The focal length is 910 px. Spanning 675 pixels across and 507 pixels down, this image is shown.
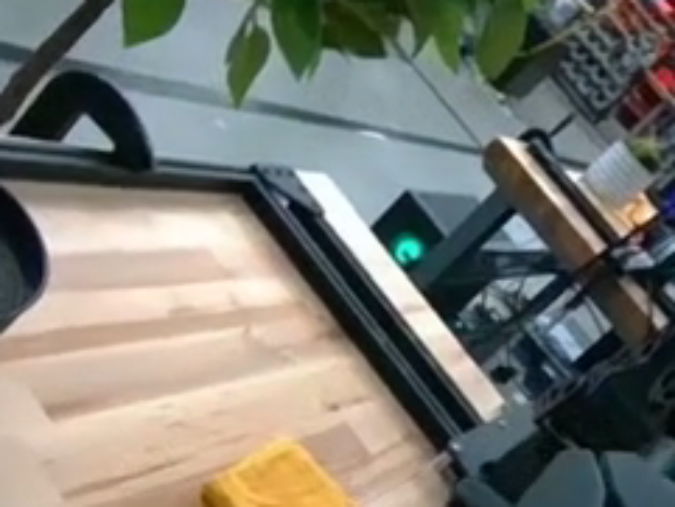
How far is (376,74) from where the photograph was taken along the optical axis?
4712 mm

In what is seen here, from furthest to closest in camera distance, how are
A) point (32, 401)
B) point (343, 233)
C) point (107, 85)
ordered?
1. point (343, 233)
2. point (107, 85)
3. point (32, 401)

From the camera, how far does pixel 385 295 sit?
0.888 m

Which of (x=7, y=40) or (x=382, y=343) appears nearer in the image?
(x=382, y=343)

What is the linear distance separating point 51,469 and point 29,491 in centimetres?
2.1

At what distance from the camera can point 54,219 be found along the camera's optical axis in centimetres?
67.3

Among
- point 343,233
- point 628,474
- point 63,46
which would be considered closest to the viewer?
point 628,474

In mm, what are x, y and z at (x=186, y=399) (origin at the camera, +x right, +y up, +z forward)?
(-95, -97, 622)

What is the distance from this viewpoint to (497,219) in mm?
1879

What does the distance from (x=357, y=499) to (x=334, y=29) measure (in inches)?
16.31

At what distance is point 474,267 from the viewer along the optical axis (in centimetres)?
208.5

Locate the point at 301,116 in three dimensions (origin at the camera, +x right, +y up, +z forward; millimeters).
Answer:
(-115, 514, 3615)

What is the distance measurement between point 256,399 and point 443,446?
0.196 m

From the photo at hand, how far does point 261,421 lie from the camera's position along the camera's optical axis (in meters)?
0.656

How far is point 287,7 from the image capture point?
301 millimetres

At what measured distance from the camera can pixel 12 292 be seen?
1.514 ft

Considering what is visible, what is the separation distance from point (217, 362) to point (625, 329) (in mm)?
1217

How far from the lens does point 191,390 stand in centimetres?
63.3

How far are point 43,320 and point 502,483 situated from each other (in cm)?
38.2

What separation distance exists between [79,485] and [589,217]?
4.956 feet

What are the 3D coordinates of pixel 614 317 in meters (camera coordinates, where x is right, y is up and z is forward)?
(0.543, -0.124, 1.717)

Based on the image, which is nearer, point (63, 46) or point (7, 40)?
point (63, 46)
